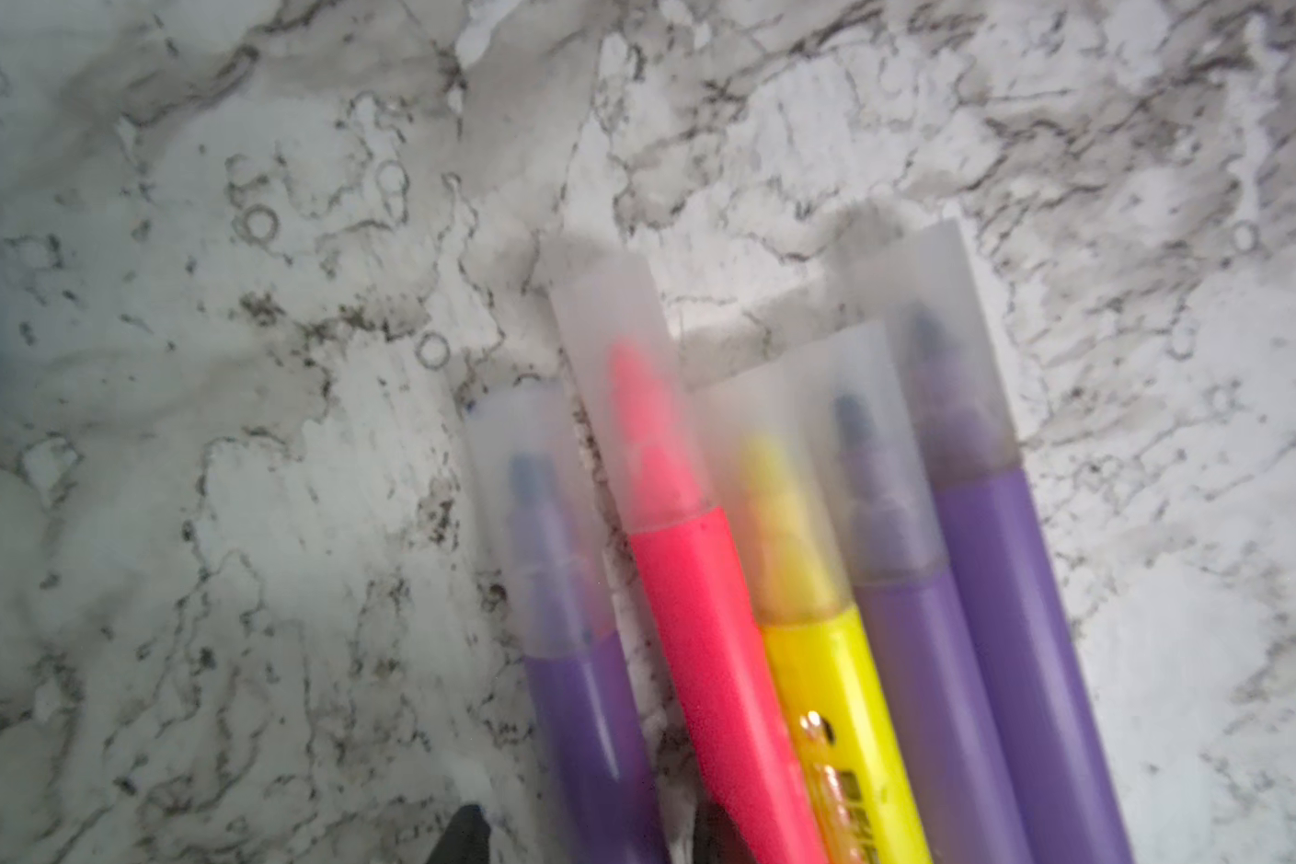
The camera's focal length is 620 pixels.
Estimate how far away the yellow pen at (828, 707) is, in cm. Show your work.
Real size ≈ 1.4 cm
Edges: (788, 720), (881, 692)
Size in pixels = √((881 − 788)² + (720 − 692)²) = 97 px
Distance = focal length × real size / size in pixels = 620 × 1.4 / 97 = 8.9 cm
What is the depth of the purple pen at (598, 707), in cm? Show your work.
Real size ≈ 1.5 cm
Edges: (536, 721), (634, 700)
Size in pixels = √((634 − 536)² + (721 − 700)²) = 100 px
Distance = focal length × real size / size in pixels = 620 × 1.5 / 100 = 9.3 cm
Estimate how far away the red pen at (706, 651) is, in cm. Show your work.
Real size ≈ 1.4 cm
Edges: (668, 663), (759, 635)
Size in pixels = √((759 − 668)² + (663 − 635)²) = 95 px
Distance = focal length × real size / size in pixels = 620 × 1.4 / 95 = 9.1 cm
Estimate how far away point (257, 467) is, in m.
0.094
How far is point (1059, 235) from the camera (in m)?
0.103
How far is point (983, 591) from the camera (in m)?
0.094
